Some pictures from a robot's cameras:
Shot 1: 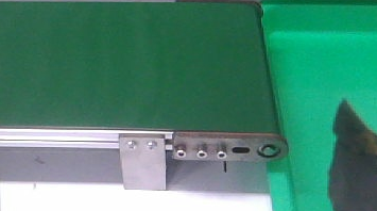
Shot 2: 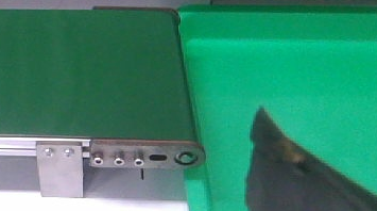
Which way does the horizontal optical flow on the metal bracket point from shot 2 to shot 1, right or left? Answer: Right
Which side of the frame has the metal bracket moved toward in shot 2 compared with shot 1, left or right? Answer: Left
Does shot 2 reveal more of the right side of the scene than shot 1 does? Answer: Yes
